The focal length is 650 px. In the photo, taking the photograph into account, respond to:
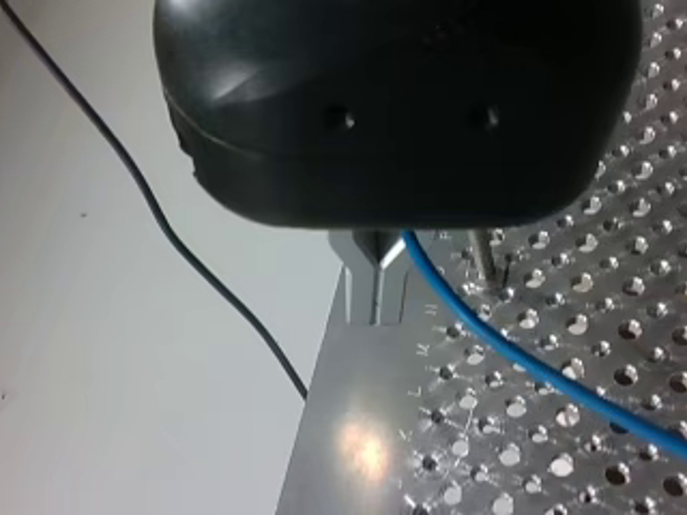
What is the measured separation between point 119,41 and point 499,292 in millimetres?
1514

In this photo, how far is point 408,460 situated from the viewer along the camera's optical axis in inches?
10.82

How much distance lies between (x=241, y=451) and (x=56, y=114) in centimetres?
94.5

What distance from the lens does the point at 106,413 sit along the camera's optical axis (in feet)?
3.676

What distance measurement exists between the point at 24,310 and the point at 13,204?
0.280m

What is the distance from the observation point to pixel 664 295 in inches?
10.86

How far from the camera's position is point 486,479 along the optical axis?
26.2cm

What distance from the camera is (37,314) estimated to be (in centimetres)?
126.0

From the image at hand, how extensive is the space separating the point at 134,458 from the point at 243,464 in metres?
0.197

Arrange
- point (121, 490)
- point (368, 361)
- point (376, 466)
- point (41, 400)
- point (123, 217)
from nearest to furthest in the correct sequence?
point (376, 466) → point (368, 361) → point (121, 490) → point (41, 400) → point (123, 217)

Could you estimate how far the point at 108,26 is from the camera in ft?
5.316

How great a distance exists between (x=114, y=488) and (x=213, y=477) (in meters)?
0.175

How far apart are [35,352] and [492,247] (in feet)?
3.728

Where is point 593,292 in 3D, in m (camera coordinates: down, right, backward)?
(0.015, 0.108, -0.285)

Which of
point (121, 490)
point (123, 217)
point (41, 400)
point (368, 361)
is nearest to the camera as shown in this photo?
point (368, 361)

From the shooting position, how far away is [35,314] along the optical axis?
126.1 cm

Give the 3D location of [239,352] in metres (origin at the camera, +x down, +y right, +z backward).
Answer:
(0.164, -0.178, -1.106)

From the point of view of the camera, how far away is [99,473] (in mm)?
1075

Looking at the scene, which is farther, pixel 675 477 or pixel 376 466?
pixel 376 466

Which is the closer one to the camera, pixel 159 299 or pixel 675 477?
pixel 675 477

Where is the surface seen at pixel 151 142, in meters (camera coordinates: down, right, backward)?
(-0.242, -0.405, -1.377)

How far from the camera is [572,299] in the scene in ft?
0.939

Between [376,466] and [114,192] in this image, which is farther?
[114,192]
